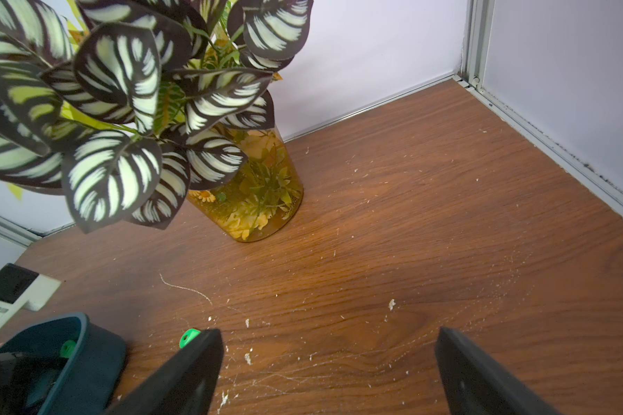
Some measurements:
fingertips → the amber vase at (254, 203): 0.247 meters
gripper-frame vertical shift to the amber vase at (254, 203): down: 0.046 meters
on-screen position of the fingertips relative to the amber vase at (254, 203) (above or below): below
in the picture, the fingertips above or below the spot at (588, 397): above
